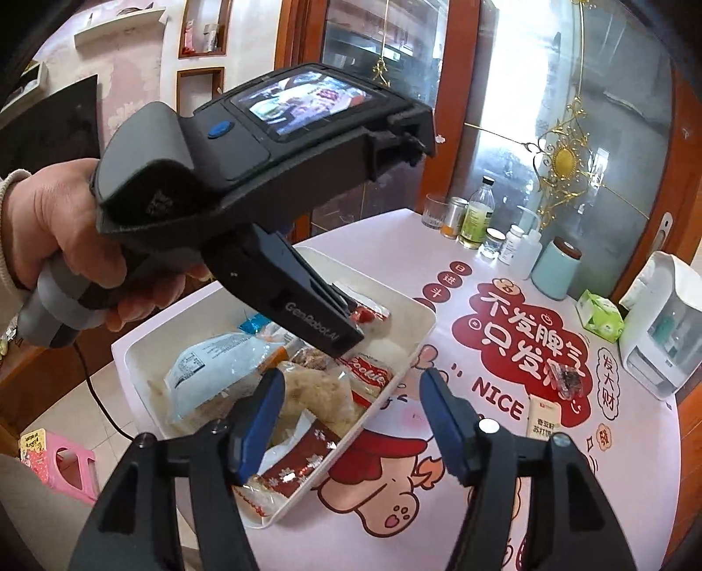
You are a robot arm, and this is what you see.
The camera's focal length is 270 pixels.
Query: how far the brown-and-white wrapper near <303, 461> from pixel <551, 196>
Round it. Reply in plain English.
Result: The distance is about 79 cm.
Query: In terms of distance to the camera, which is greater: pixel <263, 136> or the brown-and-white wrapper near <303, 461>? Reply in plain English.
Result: I'd go with the brown-and-white wrapper near <303, 461>.
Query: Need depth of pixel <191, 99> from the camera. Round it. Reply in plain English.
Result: The depth is 97 cm.
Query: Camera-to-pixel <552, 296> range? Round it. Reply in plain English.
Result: Roughly 54 cm.
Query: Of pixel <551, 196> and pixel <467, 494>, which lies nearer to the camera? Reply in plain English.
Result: I'd say pixel <467, 494>.
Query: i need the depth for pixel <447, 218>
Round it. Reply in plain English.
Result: Somewhere near 69 cm.
